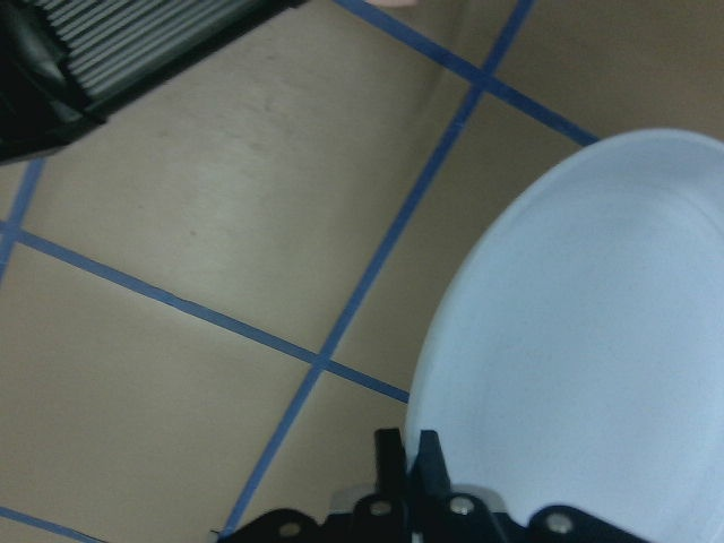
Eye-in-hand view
The camera's distance to point (587, 37) comes out to 35.1 centimeters.
The direct distance between point (427, 225) and point (341, 458) works out to 21.3 centimeters.
From the viewpoint of this photo, point (533, 472) is 20.7 centimeters away.
Point (341, 458) appears at a camera distance of 44.8 centimeters.
Seen from the camera, point (82, 436) lies at a depth of 42.2 centimeters.
The range from the camera to point (507, 282) is 18.2 centimeters.
The estimated distance from point (290, 257) to point (533, 472) is 23.5 centimeters.
